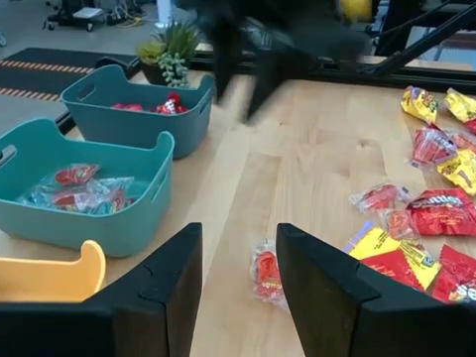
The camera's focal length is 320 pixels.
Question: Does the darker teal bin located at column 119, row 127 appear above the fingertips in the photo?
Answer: Yes.

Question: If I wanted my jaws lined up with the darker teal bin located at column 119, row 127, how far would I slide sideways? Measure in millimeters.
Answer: Left: 142 mm.

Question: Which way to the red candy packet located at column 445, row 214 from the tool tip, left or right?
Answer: Right.

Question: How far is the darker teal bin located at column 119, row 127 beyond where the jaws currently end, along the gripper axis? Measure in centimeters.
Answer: 33.7 cm.

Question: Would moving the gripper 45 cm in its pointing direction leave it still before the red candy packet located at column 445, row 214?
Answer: No.

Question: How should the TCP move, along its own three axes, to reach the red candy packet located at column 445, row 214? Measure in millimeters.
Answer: Right: 242 mm / down: 98 mm / forward: 221 mm.

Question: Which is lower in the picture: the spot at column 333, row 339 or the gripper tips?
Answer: The spot at column 333, row 339.

